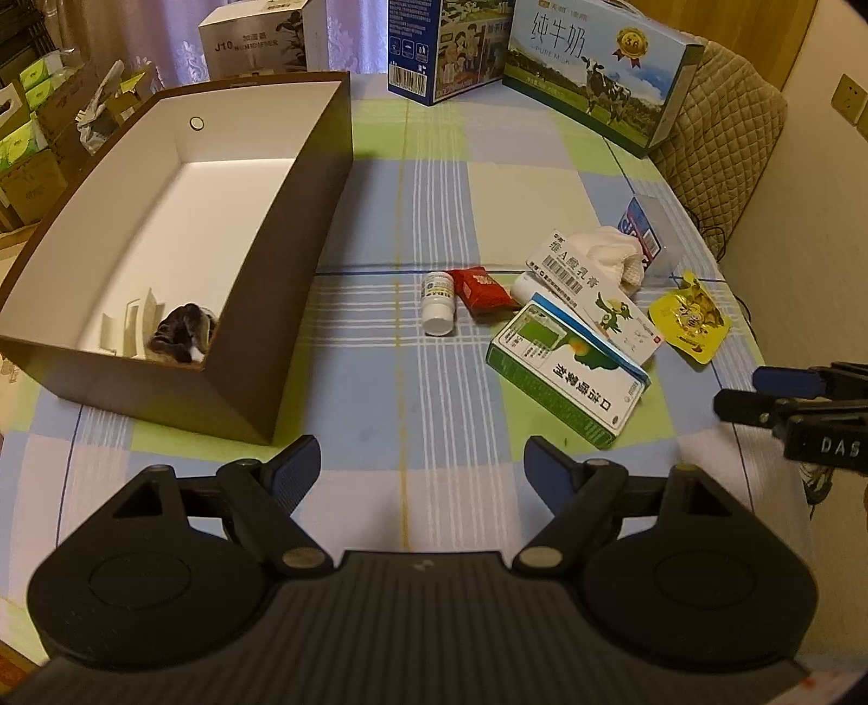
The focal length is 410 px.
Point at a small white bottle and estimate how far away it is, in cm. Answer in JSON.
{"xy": [438, 287], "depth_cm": 31.3}
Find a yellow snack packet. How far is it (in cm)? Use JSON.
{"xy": [685, 314], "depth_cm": 33.4}
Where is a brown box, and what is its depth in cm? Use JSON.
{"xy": [215, 192], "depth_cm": 39.6}
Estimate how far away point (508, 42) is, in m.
0.518
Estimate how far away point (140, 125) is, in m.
0.317
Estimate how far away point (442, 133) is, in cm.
47.4
